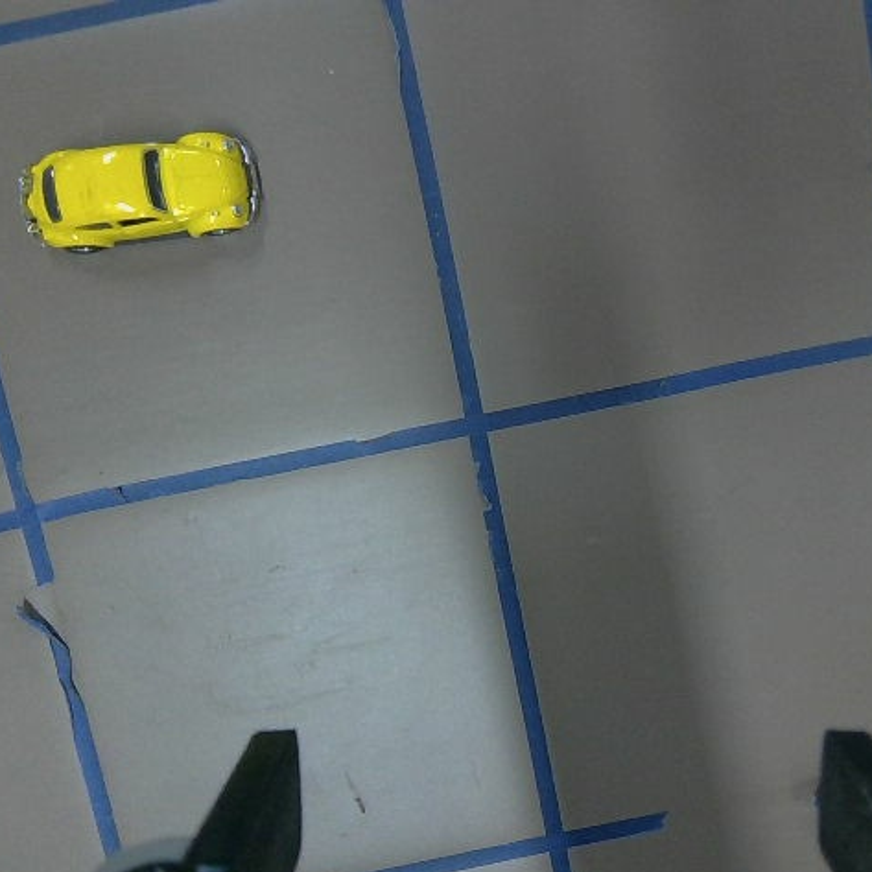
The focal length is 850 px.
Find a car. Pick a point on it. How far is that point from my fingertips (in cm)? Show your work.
Where the fingertips would meet: at (554, 751), depth ≈ 16.0 cm
Car: at (139, 190), depth ≈ 41.0 cm
Forward = object depth - fingertip depth = 41.0 - 16.0 = 25.0 cm
Right of the fingertips ≈ -18.1 cm
Down from the fingertips ≈ -17.9 cm
Straight-line distance = sqrt(forward^2 + right^2 + down^2) = sqrt(25.0^2 + (-18.1)^2 + (-17.9)^2) = 35.7 cm
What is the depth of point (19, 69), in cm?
43.0
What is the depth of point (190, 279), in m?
0.443
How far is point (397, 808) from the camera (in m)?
0.476
